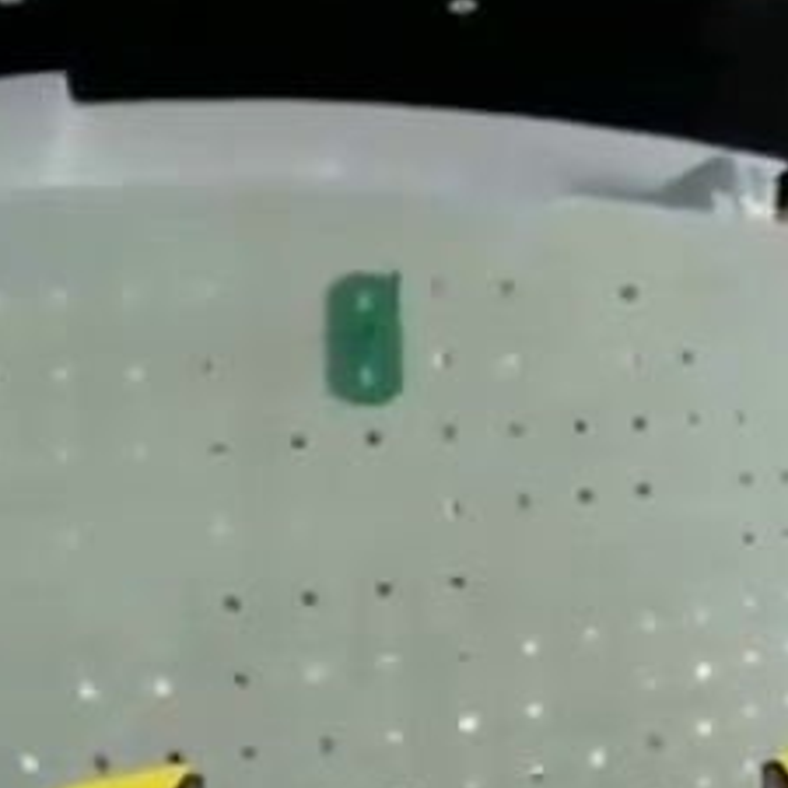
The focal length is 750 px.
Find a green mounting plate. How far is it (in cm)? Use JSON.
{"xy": [362, 337], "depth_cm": 24.8}
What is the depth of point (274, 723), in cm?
22.8
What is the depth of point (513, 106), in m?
2.876
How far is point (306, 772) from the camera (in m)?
0.229
